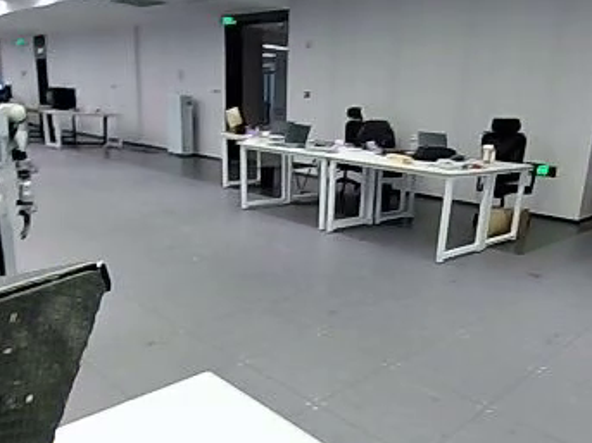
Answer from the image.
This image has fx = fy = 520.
The z-distance from the camera to the spot at pixel [38, 426] is 89 mm.
From where the picture was taken, the spot at pixel [11, 395] is about 81 mm away.
Judging by eye, the spot at pixel [14, 380] is 81 mm from the camera.
Relative to the camera, the spot at pixel [76, 278] sits at a depth of 100 mm.
The distance from the camera to the spot at pixel [45, 345] comes out to 87 mm.
The straight-line distance between the spot at pixel [45, 345] and the spot at pixel [14, 380] is 8 mm.
